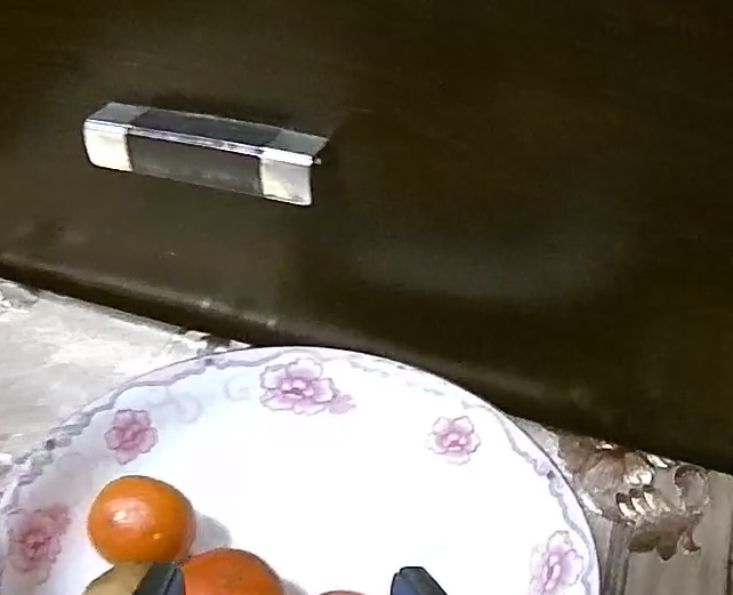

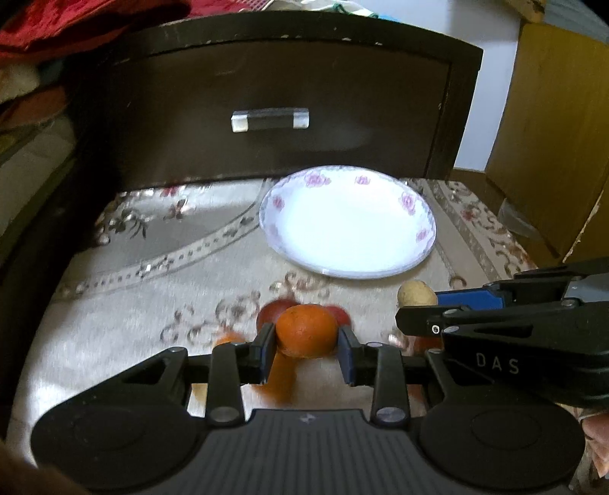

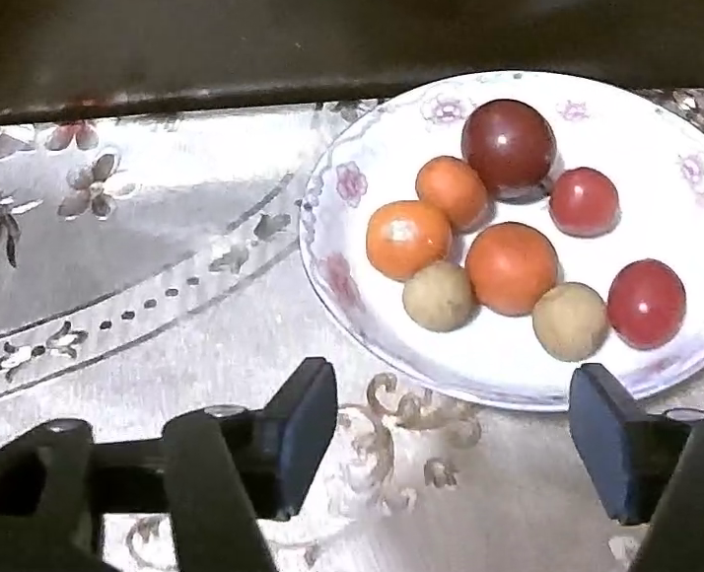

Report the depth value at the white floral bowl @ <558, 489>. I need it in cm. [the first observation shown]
26.1 cm.
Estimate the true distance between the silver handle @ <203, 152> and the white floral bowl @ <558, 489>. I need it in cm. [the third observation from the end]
16.5 cm.
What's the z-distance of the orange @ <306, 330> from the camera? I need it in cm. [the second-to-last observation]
13.7 cm.
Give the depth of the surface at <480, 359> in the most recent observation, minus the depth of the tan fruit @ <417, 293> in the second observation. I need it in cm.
8.8 cm.
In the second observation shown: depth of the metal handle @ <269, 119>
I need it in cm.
29.5 cm.
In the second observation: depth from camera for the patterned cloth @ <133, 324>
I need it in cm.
21.5 cm.
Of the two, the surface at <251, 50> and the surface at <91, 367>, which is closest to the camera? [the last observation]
The surface at <91, 367>.
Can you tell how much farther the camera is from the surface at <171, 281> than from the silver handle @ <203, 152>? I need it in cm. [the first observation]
6.2 cm.
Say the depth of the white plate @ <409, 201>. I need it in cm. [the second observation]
30.8 cm.
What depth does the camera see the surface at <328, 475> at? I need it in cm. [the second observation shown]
4.2 cm.
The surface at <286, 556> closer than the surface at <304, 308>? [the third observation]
Yes.
